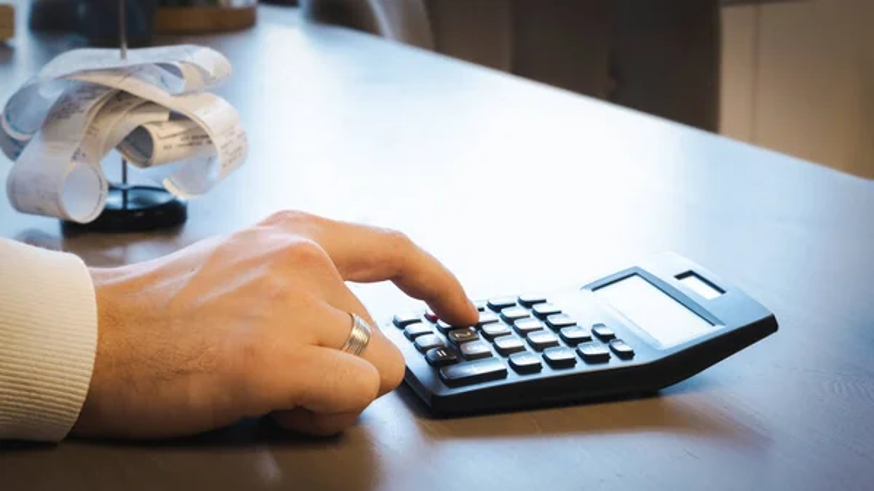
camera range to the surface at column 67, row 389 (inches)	29.0
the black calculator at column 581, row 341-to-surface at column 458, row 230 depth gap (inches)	9.3
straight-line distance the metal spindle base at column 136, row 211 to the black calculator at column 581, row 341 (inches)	13.3
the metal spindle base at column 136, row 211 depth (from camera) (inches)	40.9
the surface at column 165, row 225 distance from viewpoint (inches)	41.5
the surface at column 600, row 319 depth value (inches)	32.7
